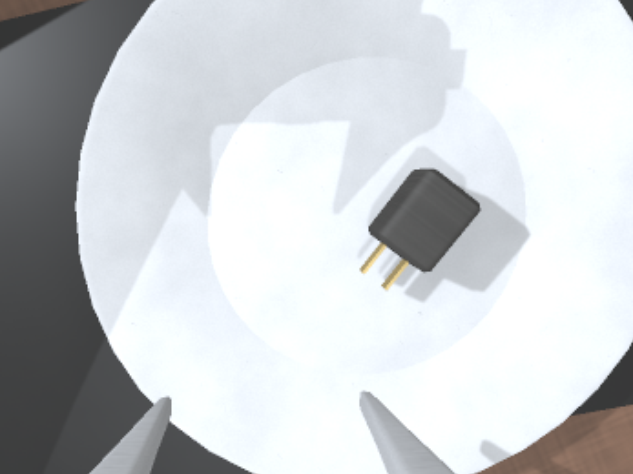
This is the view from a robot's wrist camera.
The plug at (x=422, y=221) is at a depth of one hundred ninety-three millimetres.
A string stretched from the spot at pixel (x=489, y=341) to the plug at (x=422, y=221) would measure seventy-nine millimetres.
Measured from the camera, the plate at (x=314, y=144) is two hundred ten millimetres away.
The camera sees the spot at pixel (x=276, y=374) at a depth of two hundred twenty millimetres.
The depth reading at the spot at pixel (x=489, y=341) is two hundred twenty-nine millimetres.
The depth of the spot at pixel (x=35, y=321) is two hundred ten millimetres.
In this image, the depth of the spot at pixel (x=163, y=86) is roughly one hundred eighty-nine millimetres.
